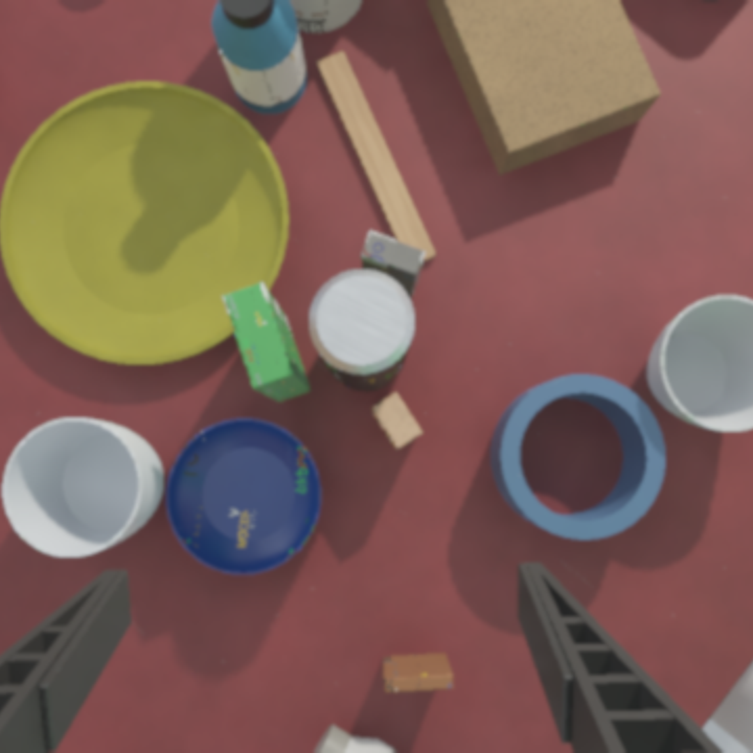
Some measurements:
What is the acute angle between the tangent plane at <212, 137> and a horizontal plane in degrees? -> 22
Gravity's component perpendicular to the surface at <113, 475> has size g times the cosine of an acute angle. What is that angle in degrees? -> 0
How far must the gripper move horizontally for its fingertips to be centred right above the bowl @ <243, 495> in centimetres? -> 7.4
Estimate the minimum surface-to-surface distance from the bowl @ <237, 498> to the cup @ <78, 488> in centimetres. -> 0.4
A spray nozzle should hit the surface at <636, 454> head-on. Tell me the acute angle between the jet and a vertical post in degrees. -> 89
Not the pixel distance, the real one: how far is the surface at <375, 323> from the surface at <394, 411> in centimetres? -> 8.8
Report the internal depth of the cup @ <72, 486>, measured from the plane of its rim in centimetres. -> 7.0
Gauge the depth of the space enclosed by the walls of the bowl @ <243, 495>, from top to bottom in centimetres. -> 1.9
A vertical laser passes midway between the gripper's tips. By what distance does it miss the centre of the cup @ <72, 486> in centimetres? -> 16.3
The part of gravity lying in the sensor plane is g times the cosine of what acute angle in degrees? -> 85
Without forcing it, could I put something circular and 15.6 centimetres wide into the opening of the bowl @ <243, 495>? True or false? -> false
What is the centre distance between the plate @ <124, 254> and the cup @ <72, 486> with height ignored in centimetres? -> 16.9
